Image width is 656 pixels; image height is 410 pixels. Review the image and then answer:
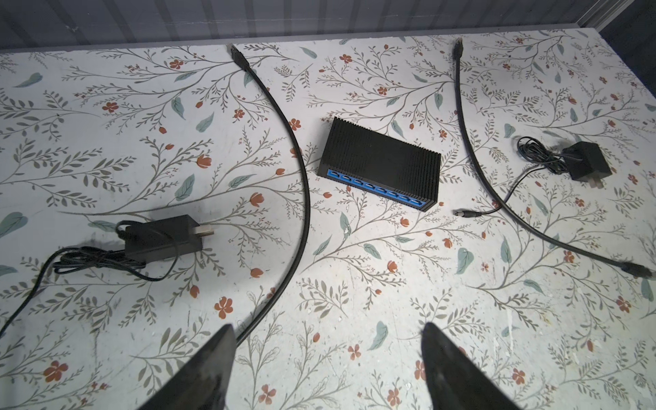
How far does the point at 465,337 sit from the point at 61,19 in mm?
595

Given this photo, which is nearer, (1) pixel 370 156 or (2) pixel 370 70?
(1) pixel 370 156

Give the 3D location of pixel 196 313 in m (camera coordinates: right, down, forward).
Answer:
(-0.121, 0.093, 0.212)

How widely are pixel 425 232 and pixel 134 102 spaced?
378mm

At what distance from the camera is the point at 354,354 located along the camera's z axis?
219 mm

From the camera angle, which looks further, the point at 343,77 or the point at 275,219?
the point at 343,77

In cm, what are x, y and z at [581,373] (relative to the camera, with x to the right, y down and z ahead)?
(27.0, 16.8, 24.5)

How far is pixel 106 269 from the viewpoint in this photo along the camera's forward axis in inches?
8.36

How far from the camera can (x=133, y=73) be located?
0.948ft

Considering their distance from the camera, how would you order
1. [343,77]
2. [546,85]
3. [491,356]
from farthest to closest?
[546,85]
[343,77]
[491,356]

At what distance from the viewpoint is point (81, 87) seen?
272 millimetres

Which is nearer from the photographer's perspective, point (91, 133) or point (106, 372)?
point (106, 372)

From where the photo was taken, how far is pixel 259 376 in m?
0.202

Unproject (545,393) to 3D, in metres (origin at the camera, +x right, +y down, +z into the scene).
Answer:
(0.220, 0.178, 0.233)

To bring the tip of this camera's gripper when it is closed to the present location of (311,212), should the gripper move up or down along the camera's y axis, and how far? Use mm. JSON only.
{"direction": "up", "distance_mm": 43}

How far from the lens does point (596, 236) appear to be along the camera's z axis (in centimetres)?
31.2

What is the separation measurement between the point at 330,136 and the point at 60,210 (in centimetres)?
27.8

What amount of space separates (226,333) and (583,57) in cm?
74.2

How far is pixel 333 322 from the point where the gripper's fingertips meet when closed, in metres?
0.144

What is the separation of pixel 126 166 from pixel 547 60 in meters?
0.702

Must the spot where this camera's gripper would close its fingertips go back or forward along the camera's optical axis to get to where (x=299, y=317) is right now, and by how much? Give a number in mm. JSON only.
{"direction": "forward", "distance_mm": 129}

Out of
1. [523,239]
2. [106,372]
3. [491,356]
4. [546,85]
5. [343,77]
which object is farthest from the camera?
[546,85]

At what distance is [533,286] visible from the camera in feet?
0.892

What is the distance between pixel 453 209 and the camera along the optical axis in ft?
0.961

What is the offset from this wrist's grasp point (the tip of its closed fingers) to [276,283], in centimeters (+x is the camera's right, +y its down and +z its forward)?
(-5.1, 2.2, 13.7)

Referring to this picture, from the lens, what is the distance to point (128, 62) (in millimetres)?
294

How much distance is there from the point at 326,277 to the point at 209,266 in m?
0.117
